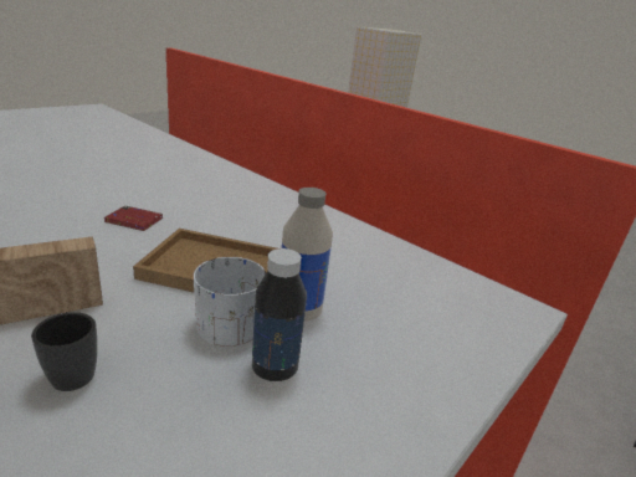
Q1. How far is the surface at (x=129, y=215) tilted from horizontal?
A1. 1 deg

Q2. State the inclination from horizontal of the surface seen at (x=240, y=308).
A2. 89 deg

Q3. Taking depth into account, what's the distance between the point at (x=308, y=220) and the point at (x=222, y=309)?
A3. 131 mm

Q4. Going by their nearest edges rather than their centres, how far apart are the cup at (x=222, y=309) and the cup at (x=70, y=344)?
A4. 99 mm

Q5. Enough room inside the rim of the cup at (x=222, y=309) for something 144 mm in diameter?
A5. no

